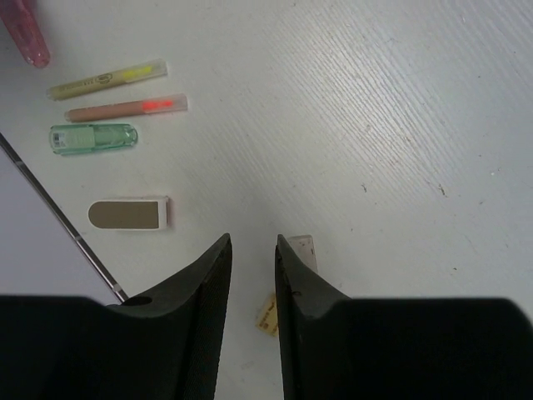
Input: Compute the distance from the fingertips to the pink pen at pixel column 17, row 17. No need to be exact.
Output: roughly 324 millimetres
Input: How far ahead, along the approach direction, is the yellow pen at pixel column 154, row 68 from the gripper fingers? No need to be exact.
Output: roughly 189 millimetres
Input: The yellow pen at pixel column 154, row 68 is to the right of the end effector, true? (Y/N)
Output: N
